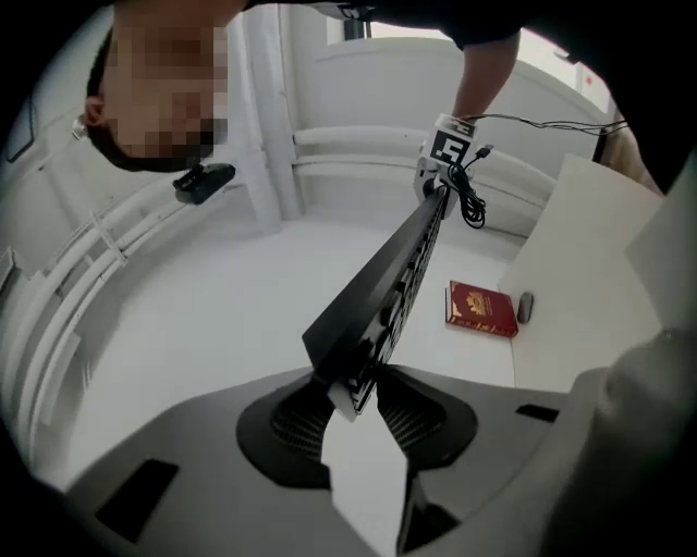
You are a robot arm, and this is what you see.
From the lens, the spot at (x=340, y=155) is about 0.78 m away.
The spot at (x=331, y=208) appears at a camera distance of 1.17 m.
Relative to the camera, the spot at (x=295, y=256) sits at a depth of 0.79 m.
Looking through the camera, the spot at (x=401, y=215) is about 1.06 m away.
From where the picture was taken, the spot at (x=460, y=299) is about 0.51 m away.
